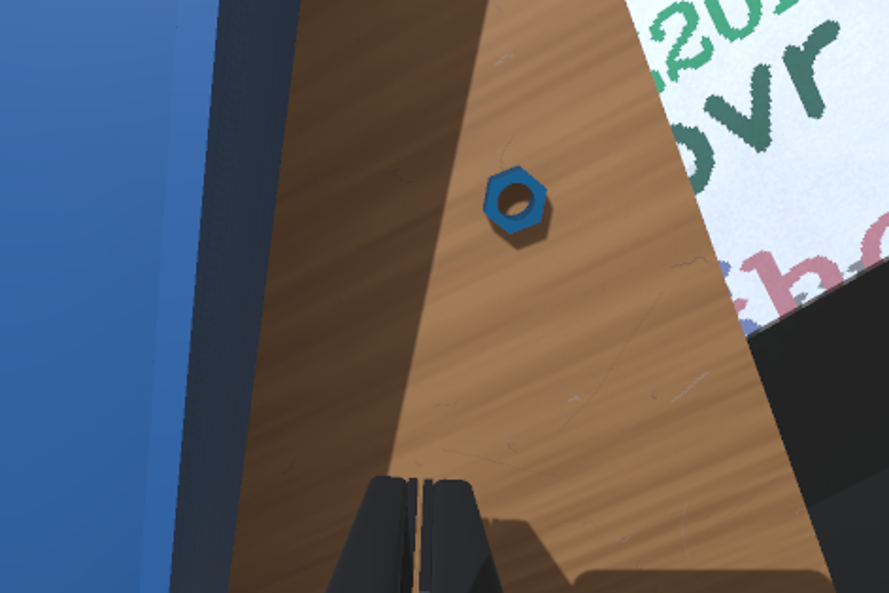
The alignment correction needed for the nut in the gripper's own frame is 17 mm to the right and 35 mm up.
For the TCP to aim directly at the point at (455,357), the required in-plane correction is 6 mm to the right and 7 mm up.
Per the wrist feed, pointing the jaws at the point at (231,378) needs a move up.
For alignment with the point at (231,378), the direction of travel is left.
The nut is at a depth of 126 mm.
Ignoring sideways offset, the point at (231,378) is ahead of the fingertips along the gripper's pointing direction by 10 mm.
